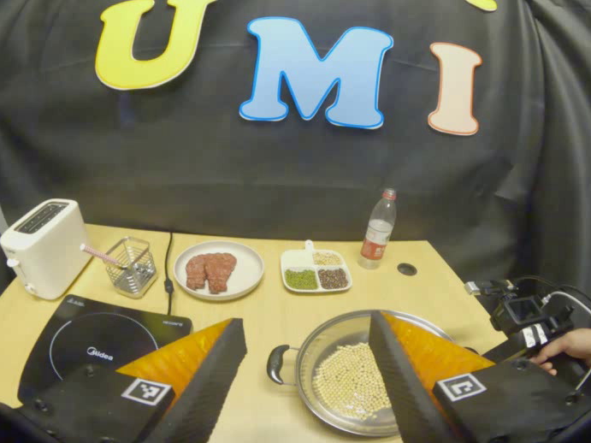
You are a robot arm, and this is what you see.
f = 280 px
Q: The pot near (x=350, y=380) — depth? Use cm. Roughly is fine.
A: 38 centimeters
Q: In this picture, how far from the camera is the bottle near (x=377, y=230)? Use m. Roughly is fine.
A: 0.66 meters
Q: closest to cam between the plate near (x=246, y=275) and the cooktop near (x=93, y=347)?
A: The cooktop
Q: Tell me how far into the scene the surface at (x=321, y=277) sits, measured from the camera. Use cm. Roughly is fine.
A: 64 centimeters
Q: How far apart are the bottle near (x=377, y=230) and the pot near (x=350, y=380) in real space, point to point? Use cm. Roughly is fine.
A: 41 centimeters
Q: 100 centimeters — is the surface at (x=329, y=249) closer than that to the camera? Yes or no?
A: Yes
